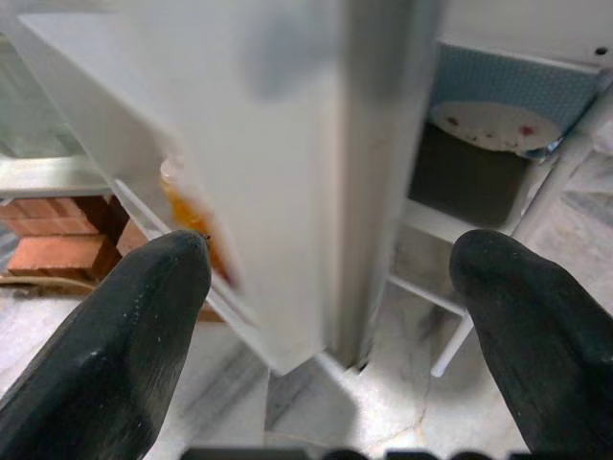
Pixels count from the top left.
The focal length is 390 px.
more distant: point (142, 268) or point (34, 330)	Point (34, 330)
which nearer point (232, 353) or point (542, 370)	Point (542, 370)
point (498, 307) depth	0.08 m
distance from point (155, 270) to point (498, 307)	0.07 m
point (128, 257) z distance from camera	0.08 m
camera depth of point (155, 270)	0.07 m
